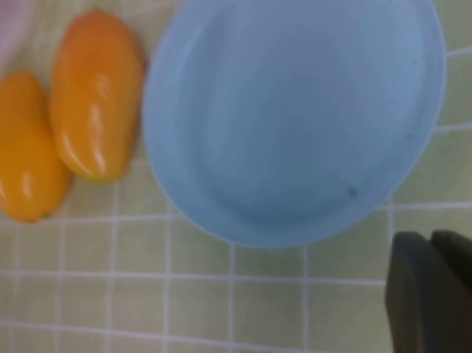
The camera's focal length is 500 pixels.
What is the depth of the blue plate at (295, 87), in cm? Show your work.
Actual size ≈ 18.8 cm
Edges: (143, 108), (440, 108)
Apparent size = 440 - 143 = 297 px
Distance = focal length × actual size / apparent size = 500 × 18.8 / 297 = 31.6 cm
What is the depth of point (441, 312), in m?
0.080
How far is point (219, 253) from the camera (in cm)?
32.9
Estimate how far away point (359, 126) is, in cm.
29.3
